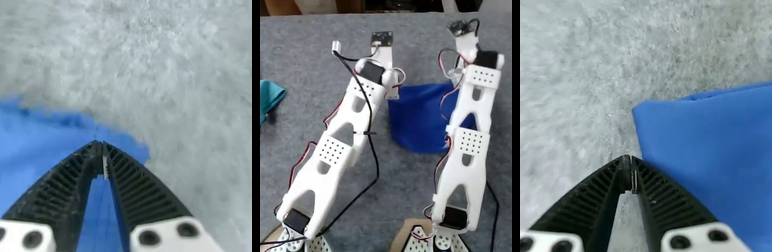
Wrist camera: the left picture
Input: what is the distance from camera to the blue shirt seen at 6,152 minus the distance to the surface at 117,170
Give it in inches. No need to be exact.
Output: Around 1 in
Input: distance from camera to the surface at 167,242? Give it in inches. No need to be exact.
Output: Around 3 in
Input: Give me the range from the camera to the surface at 168,69. Give it in inches. No need to be exact.
Output: Around 6 in
Input: If I'm looking through this camera, how far away is the surface at 87,130? Give it in inches. No need to be exact.
Output: Around 6 in
Input: Tell me if the surface at 204,50 is beyond 4 in from the camera. Reply YES or NO.
Output: YES
Input: Depth estimate for the surface at 238,16, please. Give it in inches. No need to be exact.
Output: Around 6 in
Input: does the surface at 147,43 exceed 4 in in distance from the camera
Reply YES or NO.
Output: YES
